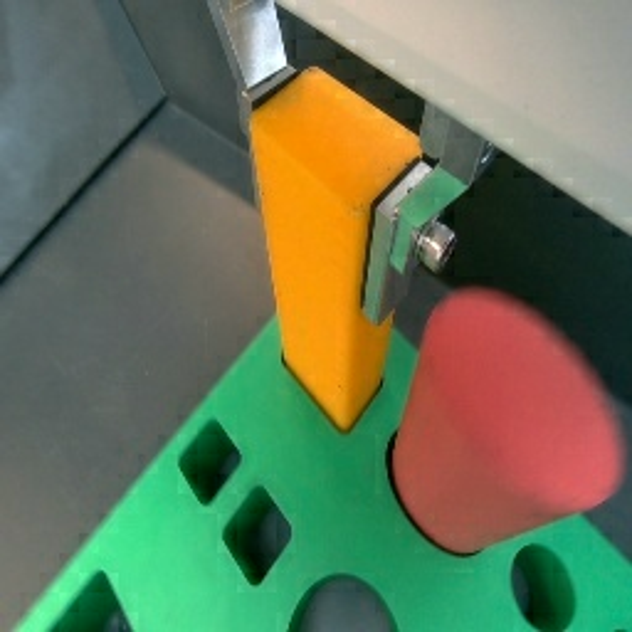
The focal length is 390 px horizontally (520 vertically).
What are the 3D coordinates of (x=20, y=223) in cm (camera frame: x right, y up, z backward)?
(-25.2, 6.1, -33.4)

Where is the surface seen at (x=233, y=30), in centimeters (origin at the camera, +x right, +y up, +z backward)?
(-2.3, 6.6, -11.7)

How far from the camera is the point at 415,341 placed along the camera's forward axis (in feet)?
0.887

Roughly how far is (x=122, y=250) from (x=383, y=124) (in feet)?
0.914

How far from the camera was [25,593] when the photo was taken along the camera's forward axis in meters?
0.238

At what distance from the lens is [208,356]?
28.4 centimetres

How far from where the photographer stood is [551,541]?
0.177 meters

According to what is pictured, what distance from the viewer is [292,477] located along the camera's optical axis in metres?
0.202

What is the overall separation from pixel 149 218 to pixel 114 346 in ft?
0.307

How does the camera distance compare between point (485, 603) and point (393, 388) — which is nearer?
point (485, 603)

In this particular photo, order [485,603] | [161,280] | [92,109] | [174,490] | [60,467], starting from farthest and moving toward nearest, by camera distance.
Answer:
[92,109]
[161,280]
[60,467]
[174,490]
[485,603]

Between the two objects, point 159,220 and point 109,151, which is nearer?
point 159,220

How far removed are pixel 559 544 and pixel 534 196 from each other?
0.139 m

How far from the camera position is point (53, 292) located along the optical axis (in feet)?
1.051

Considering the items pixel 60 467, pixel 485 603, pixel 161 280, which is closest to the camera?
pixel 485 603

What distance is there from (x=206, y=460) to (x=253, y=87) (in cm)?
16.6

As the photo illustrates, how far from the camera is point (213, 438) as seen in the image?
0.743ft

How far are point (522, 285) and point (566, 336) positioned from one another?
36 millimetres

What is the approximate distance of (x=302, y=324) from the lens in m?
0.173

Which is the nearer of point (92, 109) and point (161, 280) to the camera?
point (161, 280)

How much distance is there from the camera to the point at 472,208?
0.247 metres

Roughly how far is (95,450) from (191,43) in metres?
0.265

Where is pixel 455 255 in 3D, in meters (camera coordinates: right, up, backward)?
(0.102, 0.032, -0.269)
